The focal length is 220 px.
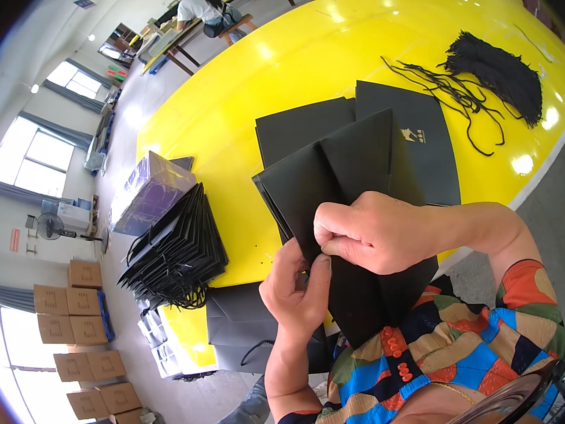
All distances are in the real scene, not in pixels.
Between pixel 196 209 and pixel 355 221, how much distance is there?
1.288 ft

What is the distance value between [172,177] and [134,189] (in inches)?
4.59

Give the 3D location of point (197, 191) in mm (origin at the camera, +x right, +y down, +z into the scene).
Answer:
(-211, -53, 512)

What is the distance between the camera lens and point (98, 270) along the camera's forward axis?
250.8 cm

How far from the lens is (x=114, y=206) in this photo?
1.701ft

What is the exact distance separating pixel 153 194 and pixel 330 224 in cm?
50.4

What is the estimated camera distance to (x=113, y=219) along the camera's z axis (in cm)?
49.9

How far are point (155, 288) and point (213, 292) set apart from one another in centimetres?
15.8

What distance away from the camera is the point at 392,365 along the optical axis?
0.193 m

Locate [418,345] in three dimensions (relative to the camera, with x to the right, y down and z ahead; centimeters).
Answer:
(17.3, 16.9, 19.8)

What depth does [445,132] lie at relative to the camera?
352mm

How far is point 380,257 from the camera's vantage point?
0.515 ft

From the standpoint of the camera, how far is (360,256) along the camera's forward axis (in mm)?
172

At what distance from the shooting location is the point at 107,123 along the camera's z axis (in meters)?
4.220

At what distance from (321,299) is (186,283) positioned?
0.383 m

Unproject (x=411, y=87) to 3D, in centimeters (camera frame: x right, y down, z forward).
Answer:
(32.0, -32.2, 41.0)

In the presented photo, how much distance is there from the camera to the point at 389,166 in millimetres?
240

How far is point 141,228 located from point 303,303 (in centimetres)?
58.8
